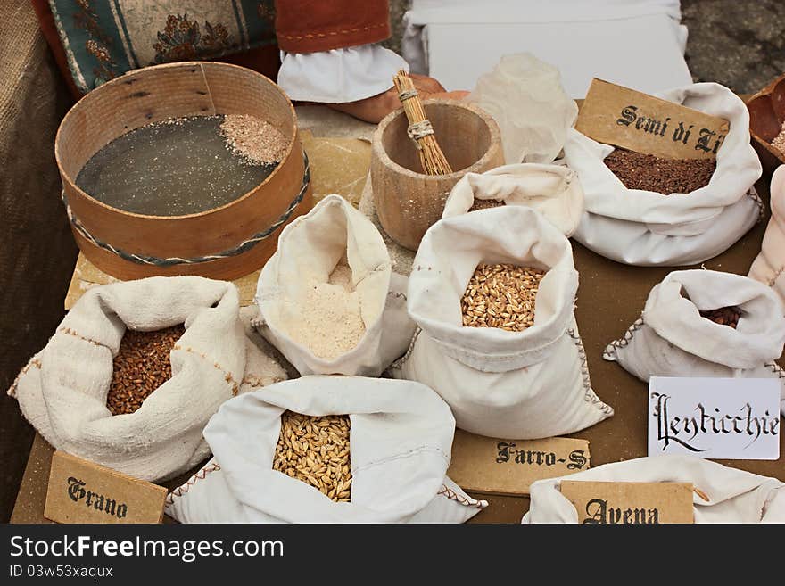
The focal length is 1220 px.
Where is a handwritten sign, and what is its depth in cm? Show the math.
Pixel: (648, 123)
Opposite edges: (581, 107), (722, 141)
Size in the image = √((722 − 581)² + (141 − 107)²) = 145 px
Physical size ≈ 15.8 cm
Depth = focal length × physical size ÷ size in the image = 1220 × 15.8 ÷ 145 = 132.9 cm
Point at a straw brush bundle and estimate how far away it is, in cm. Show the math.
Pixel: (420, 127)
Opposite edges: (398, 72), (440, 174)
Size in the image = √((440 − 398)² + (174 − 72)²) = 110 px
Physical size ≈ 11.0 cm
Depth = focal length × physical size ÷ size in the image = 1220 × 11.0 ÷ 110 = 122.0 cm
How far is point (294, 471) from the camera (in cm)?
110.3
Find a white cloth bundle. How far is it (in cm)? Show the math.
Pixel: (375, 458)
Opposite edges: (169, 496), (450, 448)
Size in the image = √((450 − 169)² + (496 − 448)²) = 285 px
Physical size ≈ 25.8 cm
Depth = focal length × physical size ÷ size in the image = 1220 × 25.8 ÷ 285 = 110.4 cm
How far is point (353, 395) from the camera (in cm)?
112.5
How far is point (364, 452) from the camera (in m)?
1.102
